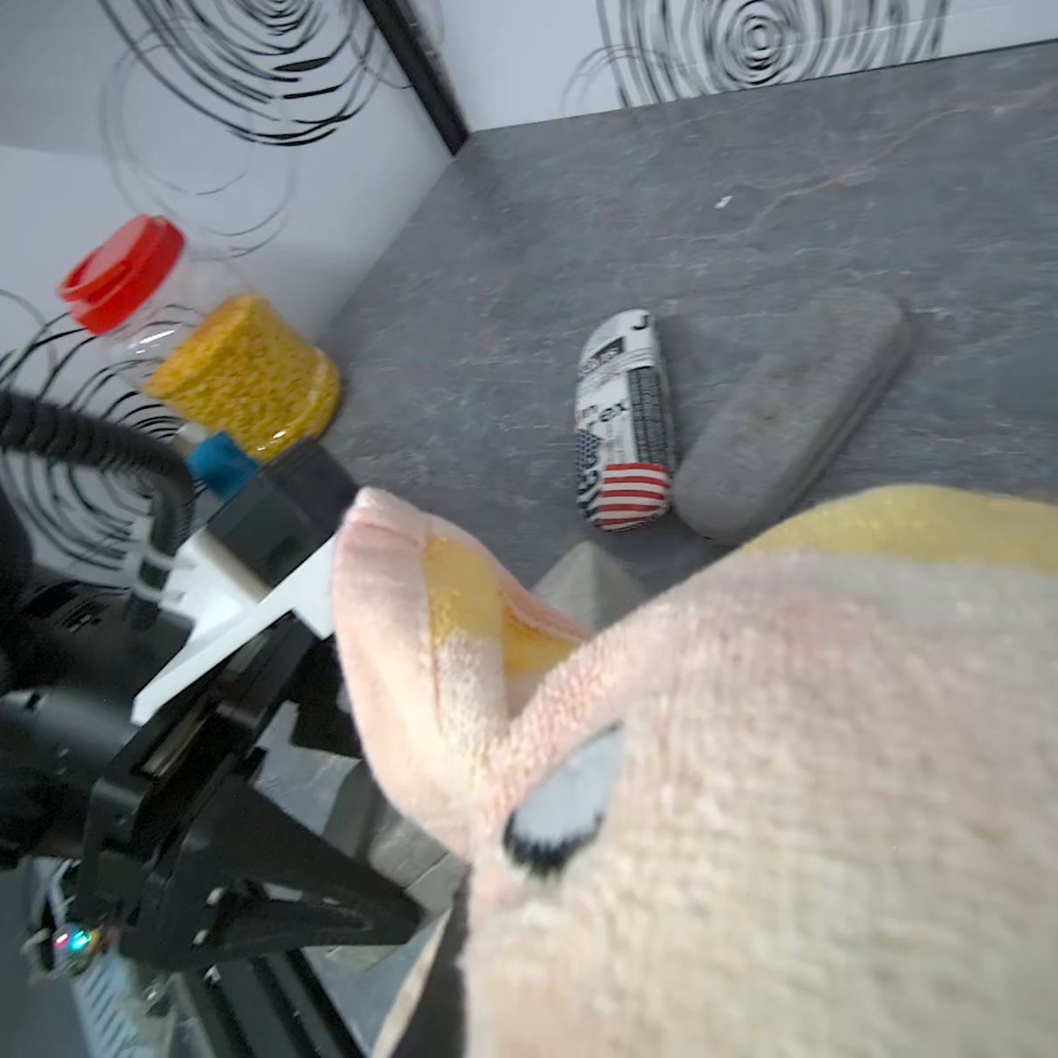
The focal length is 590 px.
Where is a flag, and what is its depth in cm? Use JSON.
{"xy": [625, 420], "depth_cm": 36.6}
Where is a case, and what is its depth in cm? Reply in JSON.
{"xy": [795, 417], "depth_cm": 31.3}
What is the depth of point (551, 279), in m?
0.540
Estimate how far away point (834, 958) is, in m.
0.044
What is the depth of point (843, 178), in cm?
42.7
